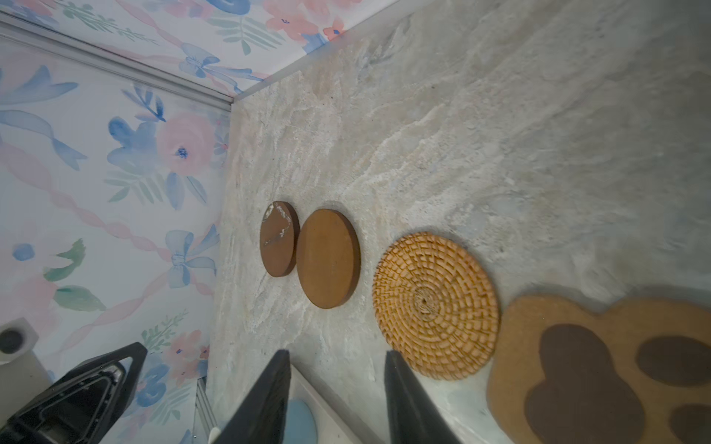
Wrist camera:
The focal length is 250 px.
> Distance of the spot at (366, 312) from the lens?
Roughly 25.5 centimetres.
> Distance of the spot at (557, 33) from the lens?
Roughly 15.2 centimetres.
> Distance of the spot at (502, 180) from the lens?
Roughly 17.0 centimetres.
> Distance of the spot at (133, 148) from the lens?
Roughly 55.4 centimetres.
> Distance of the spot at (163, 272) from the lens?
Roughly 62.3 centimetres.
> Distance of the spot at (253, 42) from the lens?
Roughly 38.7 centimetres.
